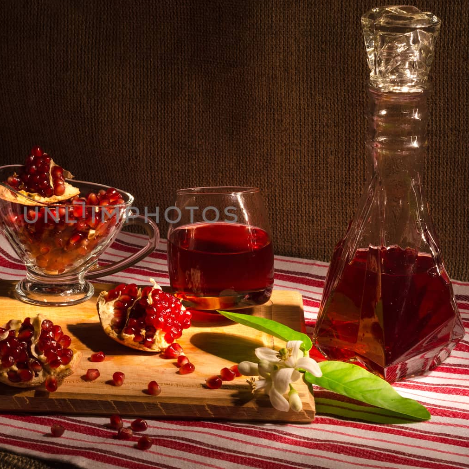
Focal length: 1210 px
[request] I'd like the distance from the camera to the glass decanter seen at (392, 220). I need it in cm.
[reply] 91.0cm
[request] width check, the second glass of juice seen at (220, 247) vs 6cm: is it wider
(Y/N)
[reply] Y
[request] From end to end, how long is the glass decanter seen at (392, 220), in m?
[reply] 0.276m
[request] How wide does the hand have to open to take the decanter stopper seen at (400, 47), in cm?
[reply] 6.1cm
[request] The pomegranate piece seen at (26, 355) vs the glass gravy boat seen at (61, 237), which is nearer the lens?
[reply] the pomegranate piece
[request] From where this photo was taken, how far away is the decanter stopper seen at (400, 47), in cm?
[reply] 86.1cm
